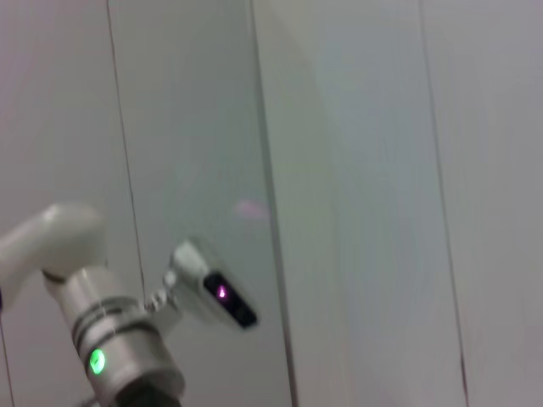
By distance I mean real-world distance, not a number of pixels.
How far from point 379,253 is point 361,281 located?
0.11m

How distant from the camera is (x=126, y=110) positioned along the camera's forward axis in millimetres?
1428

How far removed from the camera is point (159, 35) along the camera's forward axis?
142.7 cm

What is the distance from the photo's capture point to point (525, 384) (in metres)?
0.54

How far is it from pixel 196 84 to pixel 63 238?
1069 mm

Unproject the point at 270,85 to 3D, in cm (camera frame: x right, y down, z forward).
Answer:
(-1.9, -32.3, 137.1)

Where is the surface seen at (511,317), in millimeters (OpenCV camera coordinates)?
(247, 118, 547)

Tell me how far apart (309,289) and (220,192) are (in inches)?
16.09

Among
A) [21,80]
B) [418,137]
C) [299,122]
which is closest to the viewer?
[418,137]

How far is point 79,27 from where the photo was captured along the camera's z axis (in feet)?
4.58

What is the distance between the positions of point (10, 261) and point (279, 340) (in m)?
1.16

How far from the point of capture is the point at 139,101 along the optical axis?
1.43 m

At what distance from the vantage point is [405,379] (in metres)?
0.81

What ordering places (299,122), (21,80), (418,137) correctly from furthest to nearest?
(21,80) > (299,122) > (418,137)

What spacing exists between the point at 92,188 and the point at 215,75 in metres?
0.47

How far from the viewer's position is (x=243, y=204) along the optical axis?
4.865 feet

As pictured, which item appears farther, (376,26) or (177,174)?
(177,174)

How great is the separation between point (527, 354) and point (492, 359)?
0.06m

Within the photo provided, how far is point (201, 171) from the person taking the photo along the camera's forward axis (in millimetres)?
1464

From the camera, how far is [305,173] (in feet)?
3.83

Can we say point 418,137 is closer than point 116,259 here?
Yes

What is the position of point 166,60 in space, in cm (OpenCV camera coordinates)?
(-30.7, -40.4, 143.4)
